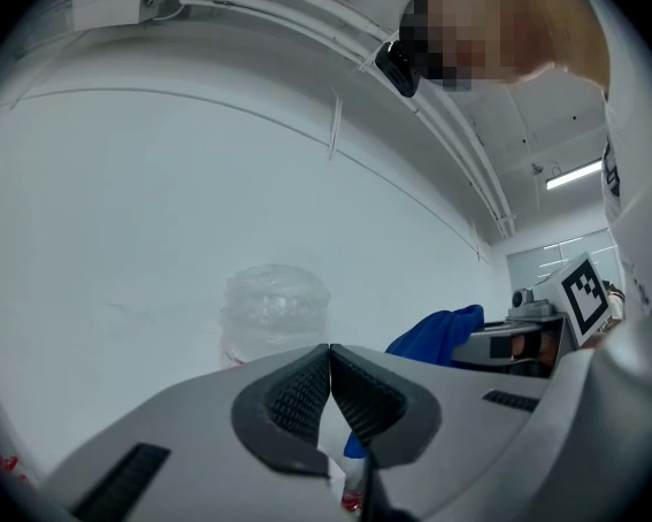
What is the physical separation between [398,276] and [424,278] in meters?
0.280

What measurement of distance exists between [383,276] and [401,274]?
0.150 m

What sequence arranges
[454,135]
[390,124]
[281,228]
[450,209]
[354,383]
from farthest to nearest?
1. [450,209]
2. [390,124]
3. [454,135]
4. [281,228]
5. [354,383]

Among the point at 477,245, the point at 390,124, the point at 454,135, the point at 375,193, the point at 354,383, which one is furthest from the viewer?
the point at 477,245

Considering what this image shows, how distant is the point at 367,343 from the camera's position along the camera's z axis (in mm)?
671

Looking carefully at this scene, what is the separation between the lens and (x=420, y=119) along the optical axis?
1.005 metres

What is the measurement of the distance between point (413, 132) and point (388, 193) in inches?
49.17

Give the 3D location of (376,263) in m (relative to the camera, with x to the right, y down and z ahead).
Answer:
(0.237, 0.013, 0.793)

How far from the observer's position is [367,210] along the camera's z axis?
846 mm

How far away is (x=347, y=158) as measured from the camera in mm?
876

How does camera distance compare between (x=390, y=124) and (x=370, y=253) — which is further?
(x=390, y=124)

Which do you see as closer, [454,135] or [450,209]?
[454,135]

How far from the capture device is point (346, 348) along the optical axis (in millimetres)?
97

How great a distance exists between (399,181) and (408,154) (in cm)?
53.7

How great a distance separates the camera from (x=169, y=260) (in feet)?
1.298

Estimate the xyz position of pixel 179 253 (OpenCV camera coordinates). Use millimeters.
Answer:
(-421, -21, 414)

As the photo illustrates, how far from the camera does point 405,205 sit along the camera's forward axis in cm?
106.5

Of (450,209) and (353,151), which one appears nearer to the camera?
(353,151)

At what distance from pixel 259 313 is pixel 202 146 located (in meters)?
0.659

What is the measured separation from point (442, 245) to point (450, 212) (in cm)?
60.7

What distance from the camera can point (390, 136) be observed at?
4.136 feet

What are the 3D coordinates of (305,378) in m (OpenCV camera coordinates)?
(-0.011, 0.060, 0.078)

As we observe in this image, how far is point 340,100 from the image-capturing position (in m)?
0.999
